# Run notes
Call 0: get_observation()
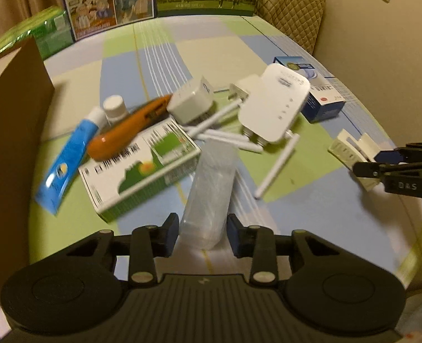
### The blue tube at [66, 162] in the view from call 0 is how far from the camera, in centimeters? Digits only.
19.9

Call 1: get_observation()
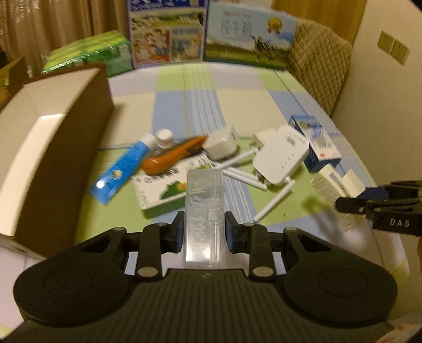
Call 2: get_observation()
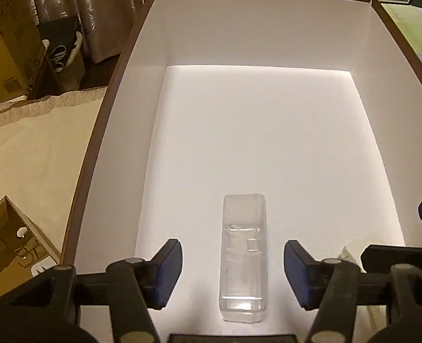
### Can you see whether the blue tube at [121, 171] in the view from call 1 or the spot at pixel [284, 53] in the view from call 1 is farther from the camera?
spot at pixel [284, 53] in the view from call 1

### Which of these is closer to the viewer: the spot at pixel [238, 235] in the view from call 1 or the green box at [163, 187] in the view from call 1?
spot at pixel [238, 235] in the view from call 1

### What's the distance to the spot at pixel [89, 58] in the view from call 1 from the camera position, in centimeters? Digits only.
40.2

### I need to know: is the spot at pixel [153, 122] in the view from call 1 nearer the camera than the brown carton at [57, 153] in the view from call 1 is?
Nope

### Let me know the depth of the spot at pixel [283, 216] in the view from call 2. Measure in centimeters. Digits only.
28.0

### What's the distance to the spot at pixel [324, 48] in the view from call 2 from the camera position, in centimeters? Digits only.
36.1

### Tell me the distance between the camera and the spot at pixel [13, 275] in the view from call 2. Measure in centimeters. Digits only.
52.5

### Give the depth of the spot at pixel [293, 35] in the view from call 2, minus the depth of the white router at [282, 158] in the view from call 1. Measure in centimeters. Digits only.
7.4

